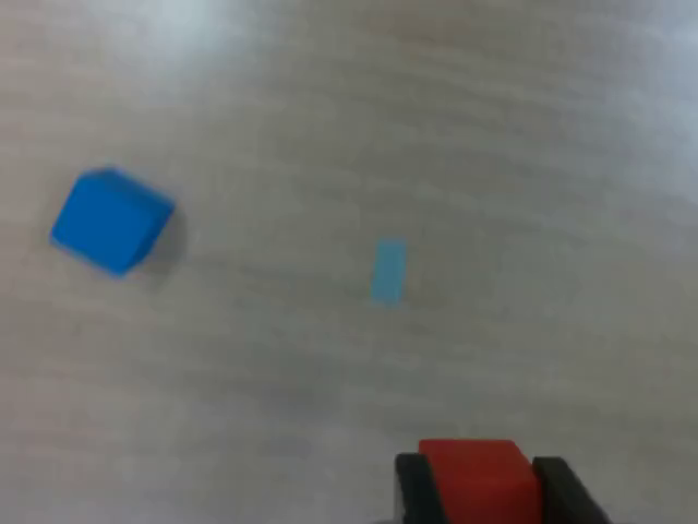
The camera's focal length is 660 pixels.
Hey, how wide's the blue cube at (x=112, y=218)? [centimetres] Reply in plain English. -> The blue cube at (x=112, y=218) is roughly 3.1 cm across.
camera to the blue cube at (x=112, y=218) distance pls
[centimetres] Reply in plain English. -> The estimated depth of the blue cube at (x=112, y=218) from the camera is 20.7 cm.
